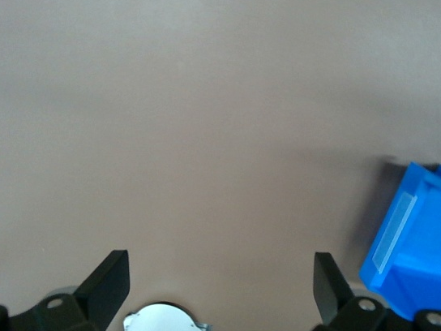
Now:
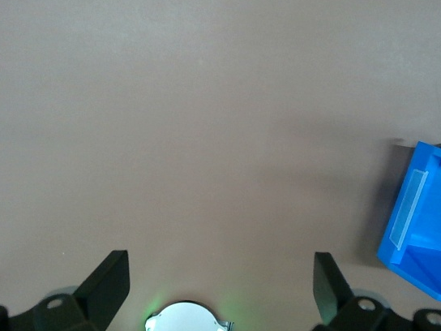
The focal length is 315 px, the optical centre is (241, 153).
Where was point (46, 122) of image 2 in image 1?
[22, 120]
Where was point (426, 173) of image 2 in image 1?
[414, 197]
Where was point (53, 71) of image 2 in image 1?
[26, 67]
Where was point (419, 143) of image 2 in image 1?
[411, 164]
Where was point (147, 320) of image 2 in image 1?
[126, 318]
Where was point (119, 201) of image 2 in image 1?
[97, 202]
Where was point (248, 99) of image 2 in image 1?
[230, 106]
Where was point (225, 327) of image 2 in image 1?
[203, 329]
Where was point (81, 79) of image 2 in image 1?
[56, 76]
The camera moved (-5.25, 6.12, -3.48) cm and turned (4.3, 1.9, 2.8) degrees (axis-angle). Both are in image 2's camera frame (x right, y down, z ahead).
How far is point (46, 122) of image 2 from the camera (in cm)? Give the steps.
Match in image 1: (22, 120)
Lens distortion: small
With the camera's turn undone = (22, 120) rotated by (-4.3, -1.9, -2.8) degrees = (6, 154)
Shift in x = 6 − 46 = -40 px
Pixels from centre = 6 − 241 = -235 px
Depth = (focal length × move right − pixels from centre × move ahead) ÷ shift = (315 × (-5.25) − (-235) × (-3.48)) ÷ (-40) = (-1653.75 − 817.8) ÷ (-40) = -2471.55 ÷ (-40) = 61.8 cm
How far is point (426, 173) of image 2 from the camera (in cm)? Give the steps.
Match in image 1: (414, 197)
Lens distortion: small
With the camera's turn undone = (414, 197) rotated by (-4.3, -1.9, -2.8) degrees = (405, 212)
Shift in y = 212 − 173 = 39 px
Pixels from centre = 212 − 153 = 59 px
Depth = (focal length × move down − pixels from centre × move ahead) ÷ shift = (315 × 6.12 − 59 × (-3.48)) ÷ 39 = (1927.8 − (-205.32)) ÷ 39 = 2133.12 ÷ 39 = 54.7 cm
